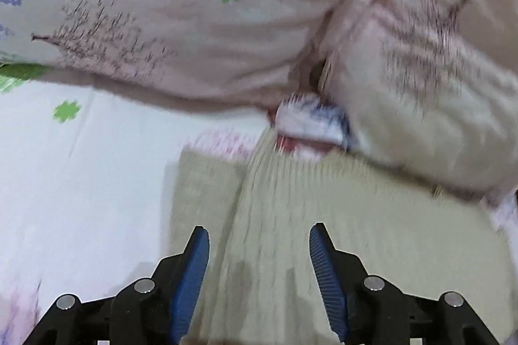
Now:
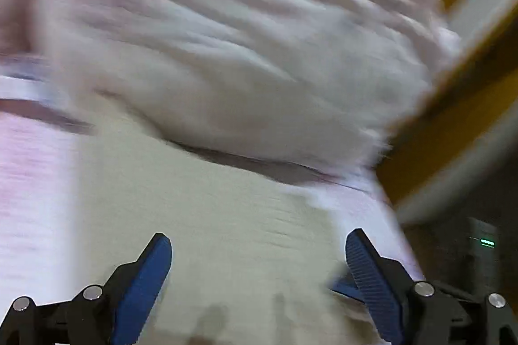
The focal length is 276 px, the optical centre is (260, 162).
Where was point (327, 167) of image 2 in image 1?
[499, 196]
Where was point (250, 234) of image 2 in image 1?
[469, 249]
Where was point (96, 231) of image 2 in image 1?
[405, 248]
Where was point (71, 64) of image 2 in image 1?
[382, 117]
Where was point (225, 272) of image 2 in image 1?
[463, 275]
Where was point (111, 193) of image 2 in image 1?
[404, 219]
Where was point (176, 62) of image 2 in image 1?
[455, 125]
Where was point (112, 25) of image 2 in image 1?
[421, 93]
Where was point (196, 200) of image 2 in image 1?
[442, 224]
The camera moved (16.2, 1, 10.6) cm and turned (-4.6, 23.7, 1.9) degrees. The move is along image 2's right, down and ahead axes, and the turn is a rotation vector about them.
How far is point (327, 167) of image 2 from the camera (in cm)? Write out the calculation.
Match in image 1: (499, 196)
Lens distortion: too large to triangulate
Estimated depth ≈ 44.5 cm
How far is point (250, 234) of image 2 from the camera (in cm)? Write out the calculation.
Match in image 1: (469, 249)
Lens distortion: too large to triangulate
Estimated depth ≈ 28.4 cm
